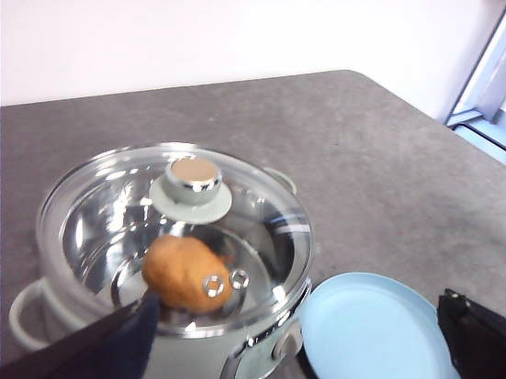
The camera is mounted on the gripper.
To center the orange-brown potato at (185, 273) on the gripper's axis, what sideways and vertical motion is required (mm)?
105 millimetres left, 106 millimetres down
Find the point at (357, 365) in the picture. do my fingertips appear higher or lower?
higher
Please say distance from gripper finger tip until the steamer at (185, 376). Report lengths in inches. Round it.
9 inches
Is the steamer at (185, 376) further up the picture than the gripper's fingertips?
no
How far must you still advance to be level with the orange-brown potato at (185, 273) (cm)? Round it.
22 centimetres
